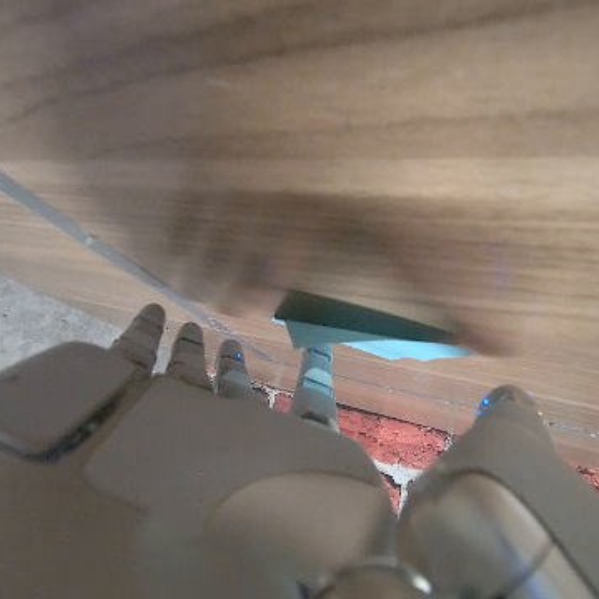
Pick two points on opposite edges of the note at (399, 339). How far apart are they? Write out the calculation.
Physical span ≈ 9.5 cm
Edge pixels: (273, 314), (469, 353)
Span in pixels = sqrt((469 - 273)^2 + (353 - 314)^2) = 200 px
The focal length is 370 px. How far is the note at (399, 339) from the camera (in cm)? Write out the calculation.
Distance from the camera = focal length * physical span / span in pixels = 370 * 9.5 / 200 = 17.6 cm
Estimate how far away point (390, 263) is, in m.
0.11
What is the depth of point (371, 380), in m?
0.30
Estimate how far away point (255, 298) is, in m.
0.18
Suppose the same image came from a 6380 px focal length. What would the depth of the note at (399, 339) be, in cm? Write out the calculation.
Distance from the camera = focal length * physical span / span in pixels = 6380 * 9.5 / 200 = 303.1 cm
